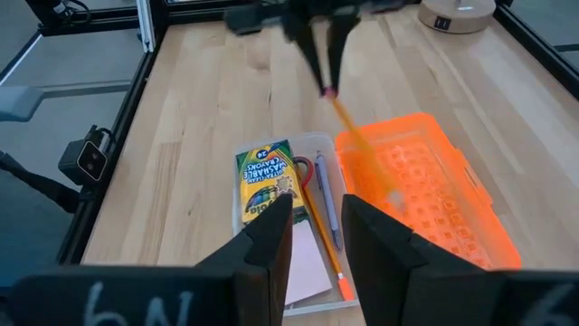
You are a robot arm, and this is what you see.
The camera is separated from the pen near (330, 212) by 35.4 cm.
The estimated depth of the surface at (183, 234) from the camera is 35.6 cm.
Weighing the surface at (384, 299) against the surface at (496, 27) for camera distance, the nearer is the surface at (384, 299).
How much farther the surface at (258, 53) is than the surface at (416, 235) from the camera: 51.7 cm.
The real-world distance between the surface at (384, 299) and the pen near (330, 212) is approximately 28.6 cm.
